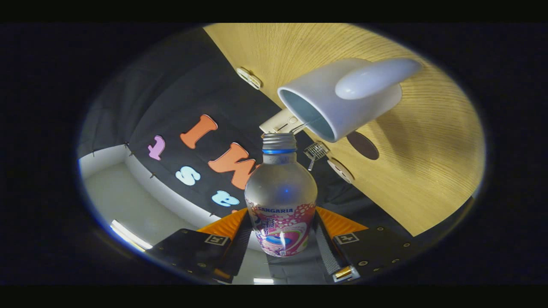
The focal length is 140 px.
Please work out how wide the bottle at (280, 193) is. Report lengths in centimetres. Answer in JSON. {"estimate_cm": 5.7}
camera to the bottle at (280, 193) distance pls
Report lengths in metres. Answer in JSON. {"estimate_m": 0.095}
